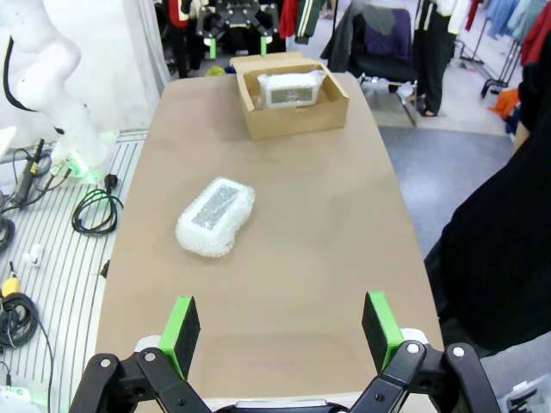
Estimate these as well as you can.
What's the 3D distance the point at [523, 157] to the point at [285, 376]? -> 53.7 cm.
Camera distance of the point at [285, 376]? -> 43.3 cm.
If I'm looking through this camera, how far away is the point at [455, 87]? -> 260.7 cm.
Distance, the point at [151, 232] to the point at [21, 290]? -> 47.2 cm.
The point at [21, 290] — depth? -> 62.3 cm.
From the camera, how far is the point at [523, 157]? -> 41.5 cm.
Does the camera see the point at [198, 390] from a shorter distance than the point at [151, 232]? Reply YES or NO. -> YES.
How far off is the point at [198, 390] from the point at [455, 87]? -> 327.9 cm.
